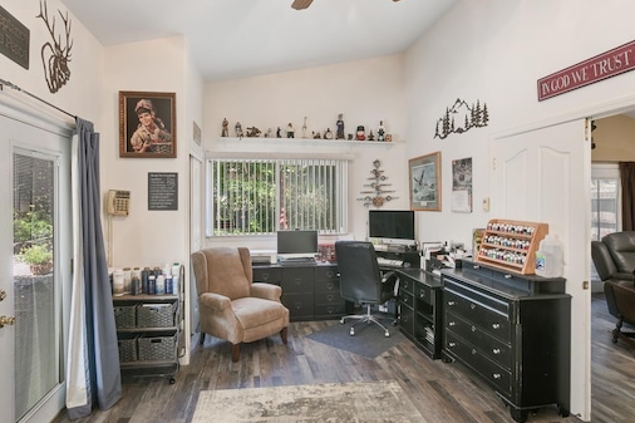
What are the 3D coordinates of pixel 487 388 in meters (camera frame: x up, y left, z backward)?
(-1.39, -1.34, -3.00)

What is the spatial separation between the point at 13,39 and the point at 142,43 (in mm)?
1371

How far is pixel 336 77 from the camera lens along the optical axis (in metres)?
5.14

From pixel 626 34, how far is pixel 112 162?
12.5 ft

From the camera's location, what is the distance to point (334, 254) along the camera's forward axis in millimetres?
4944

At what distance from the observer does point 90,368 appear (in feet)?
8.90

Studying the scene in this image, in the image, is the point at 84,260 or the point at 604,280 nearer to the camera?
the point at 84,260

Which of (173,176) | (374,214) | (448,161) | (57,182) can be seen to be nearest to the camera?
(57,182)

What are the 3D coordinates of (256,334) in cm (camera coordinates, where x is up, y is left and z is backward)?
(-117, 58, -361)

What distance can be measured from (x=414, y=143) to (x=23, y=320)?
171 inches

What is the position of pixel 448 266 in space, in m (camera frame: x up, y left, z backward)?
(-0.55, -1.31, -3.79)

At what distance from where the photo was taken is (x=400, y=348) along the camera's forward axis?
3827 millimetres

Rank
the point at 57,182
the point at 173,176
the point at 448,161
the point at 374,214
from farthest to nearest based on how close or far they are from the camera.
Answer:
the point at 374,214 > the point at 448,161 > the point at 173,176 > the point at 57,182

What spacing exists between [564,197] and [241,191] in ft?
11.8

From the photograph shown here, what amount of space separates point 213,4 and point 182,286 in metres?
2.37

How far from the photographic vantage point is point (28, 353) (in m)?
2.33

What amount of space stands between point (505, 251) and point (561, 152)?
0.82 metres

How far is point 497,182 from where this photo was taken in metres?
3.30

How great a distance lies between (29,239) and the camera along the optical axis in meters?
2.31

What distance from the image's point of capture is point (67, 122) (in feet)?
8.55

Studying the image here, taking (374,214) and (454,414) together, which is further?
(374,214)

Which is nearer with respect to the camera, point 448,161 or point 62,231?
point 62,231

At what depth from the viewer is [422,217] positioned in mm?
4819
